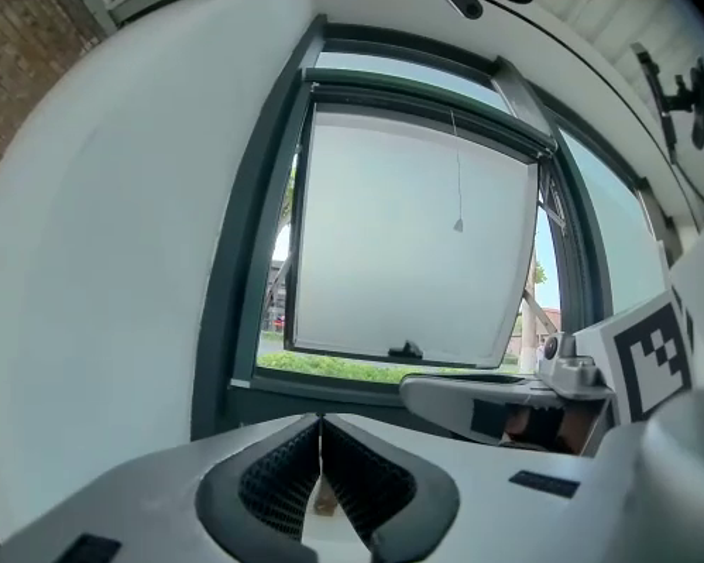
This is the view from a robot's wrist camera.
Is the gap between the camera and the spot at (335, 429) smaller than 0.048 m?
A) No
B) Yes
A
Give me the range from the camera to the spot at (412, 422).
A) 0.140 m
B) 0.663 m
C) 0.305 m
C
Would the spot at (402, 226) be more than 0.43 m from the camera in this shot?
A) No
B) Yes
B
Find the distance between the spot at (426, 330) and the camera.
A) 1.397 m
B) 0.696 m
B
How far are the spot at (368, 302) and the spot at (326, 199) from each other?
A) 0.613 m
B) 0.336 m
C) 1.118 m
B
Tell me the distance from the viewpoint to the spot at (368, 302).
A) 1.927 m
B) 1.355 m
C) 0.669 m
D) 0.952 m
C
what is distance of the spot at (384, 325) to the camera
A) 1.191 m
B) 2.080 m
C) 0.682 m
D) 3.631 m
C
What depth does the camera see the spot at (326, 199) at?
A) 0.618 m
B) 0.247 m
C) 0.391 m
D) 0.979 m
A
